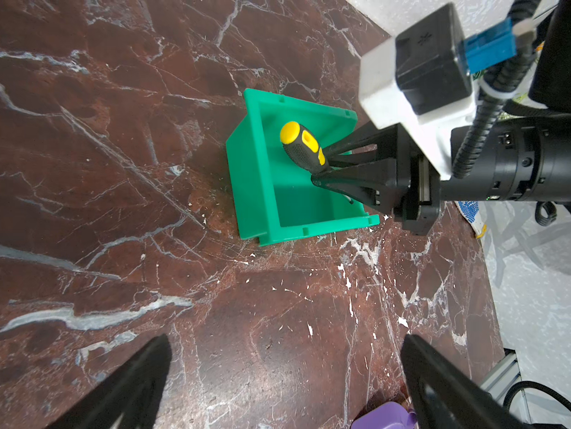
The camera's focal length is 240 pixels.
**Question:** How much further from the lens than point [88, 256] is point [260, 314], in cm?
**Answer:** 6.9 cm.

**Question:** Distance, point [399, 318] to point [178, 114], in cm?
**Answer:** 40.1 cm.

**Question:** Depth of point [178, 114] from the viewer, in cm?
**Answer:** 23.8 cm.

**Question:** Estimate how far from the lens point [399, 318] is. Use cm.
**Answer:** 37.7 cm.

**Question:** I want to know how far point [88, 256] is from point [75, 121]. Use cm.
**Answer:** 10.1 cm.

